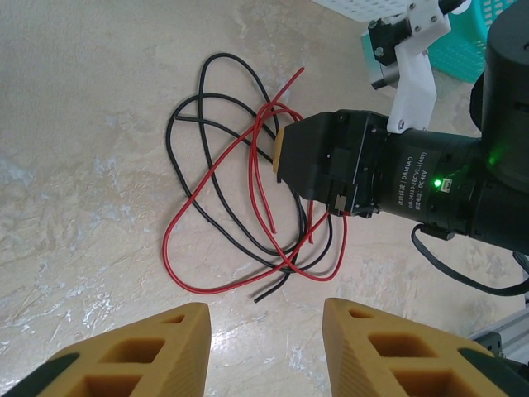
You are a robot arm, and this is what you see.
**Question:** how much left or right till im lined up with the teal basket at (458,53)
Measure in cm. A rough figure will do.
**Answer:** 23 cm right to line up with the teal basket at (458,53).

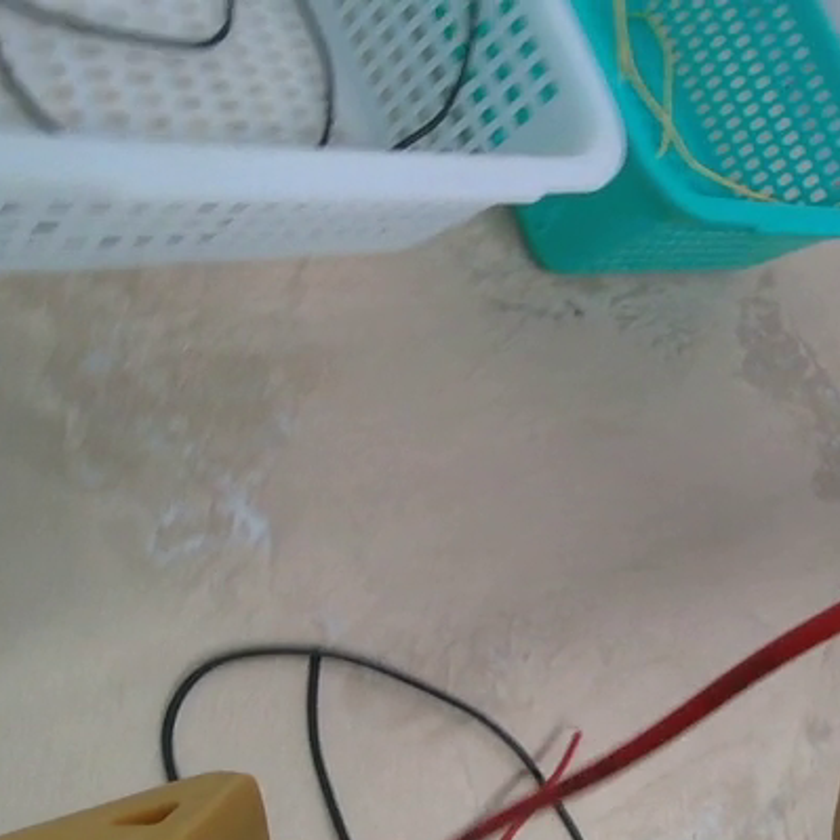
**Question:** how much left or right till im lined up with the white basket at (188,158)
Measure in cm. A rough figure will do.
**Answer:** 8 cm left to line up with the white basket at (188,158).

